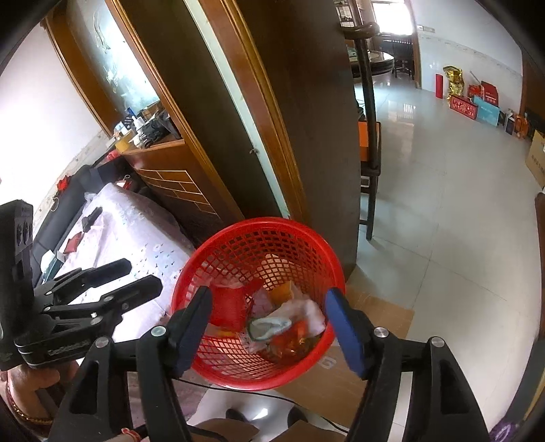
How far into the scene is the spot at (408, 254), counting from the camera in millimetres? Return JSON.
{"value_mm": 929}
Who is nearer to the camera, the spot at (372, 206) or the spot at (320, 201)? Return JSON.
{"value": "spot at (320, 201)"}
How much distance separates the camera from the spot at (277, 194) in millimetres? Return JSON.
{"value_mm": 676}
Roughly how far is the spot at (184, 134) from the spot at (348, 124) in the actual scene in millimetres? Return JSON.
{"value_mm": 366}
Camera distance of the spot at (343, 142) in millimetres? Return JSON.
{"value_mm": 397}
Estimate how far from the lens the spot at (348, 124) is. In millimetres, please. Return JSON.
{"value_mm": 390}
Less than 200 mm from the camera: is that where the spot at (184, 134) is? Return JSON.
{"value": false}
If I drew a straight line from the spot at (343, 142) to the spot at (277, 194), how long would it be in millimetres? Return JSON.
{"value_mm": 316}
